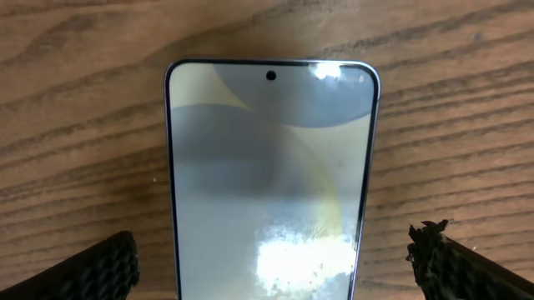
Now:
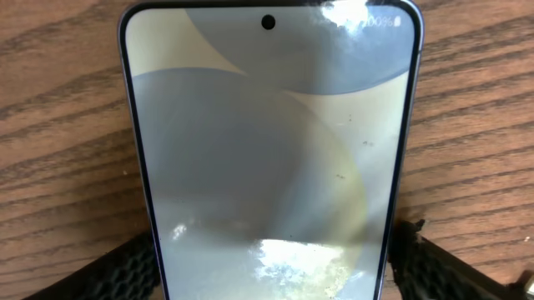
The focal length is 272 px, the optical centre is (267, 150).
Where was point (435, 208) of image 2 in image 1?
[398, 220]
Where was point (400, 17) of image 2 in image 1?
[363, 76]
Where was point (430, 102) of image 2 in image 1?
[390, 135]
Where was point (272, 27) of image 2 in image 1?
[273, 78]
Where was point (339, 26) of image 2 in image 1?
[320, 80]
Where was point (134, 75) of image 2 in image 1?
[173, 107]
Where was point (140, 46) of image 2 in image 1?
[179, 87]
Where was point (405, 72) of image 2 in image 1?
[368, 114]
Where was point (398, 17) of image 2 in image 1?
[362, 76]
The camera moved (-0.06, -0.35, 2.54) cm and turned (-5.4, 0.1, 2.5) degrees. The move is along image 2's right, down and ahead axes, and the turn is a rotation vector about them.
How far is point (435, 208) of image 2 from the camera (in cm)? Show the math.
Match in image 1: (398, 220)
Lens distortion: small
With the camera's turn undone = (398, 220) rotated by (5.4, -0.1, -2.5) degrees = (397, 188)
Parallax in x = 397 - 435 = -38 px
Pixels from centre = 397 - 267 = 130 px
Depth = (focal length · move right - pixels from centre · move ahead) / parallax = (272 · (-0.06) - 130 · 2.54) / (-38) = (-16.32 - 330.2) / (-38) = -346.52 / (-38) = 9.1 cm
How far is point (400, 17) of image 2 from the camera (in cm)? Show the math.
Match in image 1: (363, 76)
Lens distortion: small
With the camera's turn undone = (363, 76) rotated by (5.4, -0.1, -2.5) degrees = (362, 43)
Parallax in x = 362 - 400 = -38 px
Pixels from centre = 362 - 267 = 95 px
Depth = (focal length · move right - pixels from centre · move ahead) / parallax = (272 · (-0.06) - 95 · 2.54) / (-38) = (-16.32 - 241.3) / (-38) = -257.62 / (-38) = 6.8 cm
